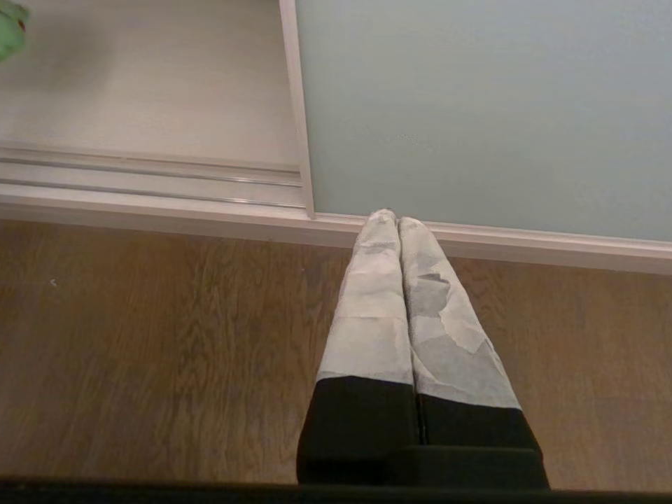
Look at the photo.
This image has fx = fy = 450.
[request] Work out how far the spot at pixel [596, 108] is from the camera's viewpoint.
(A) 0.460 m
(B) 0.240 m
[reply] A
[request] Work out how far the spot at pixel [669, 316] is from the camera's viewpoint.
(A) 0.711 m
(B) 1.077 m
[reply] A
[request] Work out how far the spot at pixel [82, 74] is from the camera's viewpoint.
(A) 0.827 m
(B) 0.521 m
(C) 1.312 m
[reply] A
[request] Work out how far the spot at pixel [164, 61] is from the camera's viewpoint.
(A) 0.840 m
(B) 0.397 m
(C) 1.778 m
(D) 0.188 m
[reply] A
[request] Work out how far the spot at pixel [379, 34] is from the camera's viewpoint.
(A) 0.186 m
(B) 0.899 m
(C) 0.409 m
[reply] C
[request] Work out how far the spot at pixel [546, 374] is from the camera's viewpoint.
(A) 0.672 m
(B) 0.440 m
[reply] A
